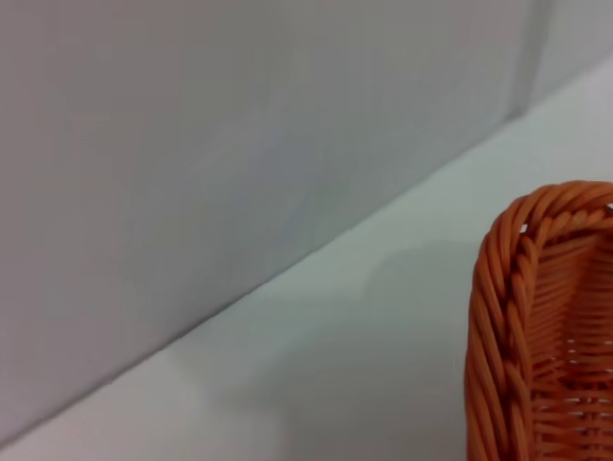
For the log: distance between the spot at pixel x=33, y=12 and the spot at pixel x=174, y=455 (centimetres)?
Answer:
21.5 cm
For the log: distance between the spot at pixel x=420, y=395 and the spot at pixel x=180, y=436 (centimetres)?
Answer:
11.4 cm
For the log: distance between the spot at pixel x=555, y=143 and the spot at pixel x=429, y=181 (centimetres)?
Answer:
7.3 cm
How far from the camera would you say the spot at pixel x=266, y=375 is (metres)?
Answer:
0.313 m
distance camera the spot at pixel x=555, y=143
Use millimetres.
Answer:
357 mm
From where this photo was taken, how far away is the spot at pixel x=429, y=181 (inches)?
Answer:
13.8 in
